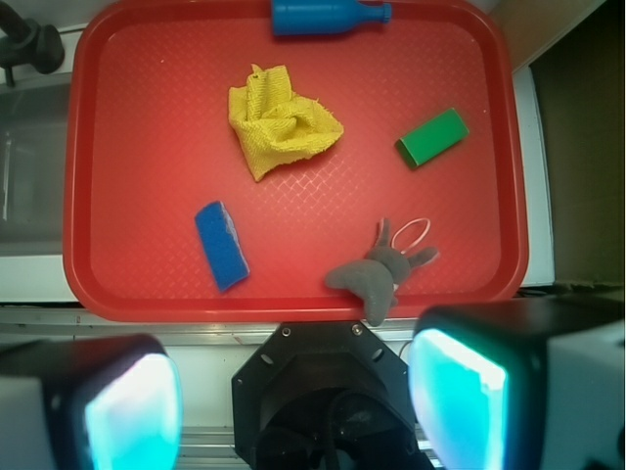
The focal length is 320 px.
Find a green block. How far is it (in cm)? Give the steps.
Location: (431, 138)
Opposite edges: (403, 156), (462, 119)
Span in the image = sqrt((462 - 403)^2 + (156 - 119)^2) = 70 px
Real span ≈ 6.5 cm
Depth = focal length * real span / span in the image = 320 * 6.5 / 70 = 29.7 cm
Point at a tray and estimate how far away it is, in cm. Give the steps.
Location: (148, 148)
Opposite edges: (67, 160), (520, 160)
Span in the image = 520 - 67 = 453 px
Real span ≈ 41.9 cm
Depth = focal length * real span / span in the image = 320 * 41.9 / 453 = 29.6 cm
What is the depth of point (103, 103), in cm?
30.4
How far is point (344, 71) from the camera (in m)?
0.301
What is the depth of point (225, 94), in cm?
30.1
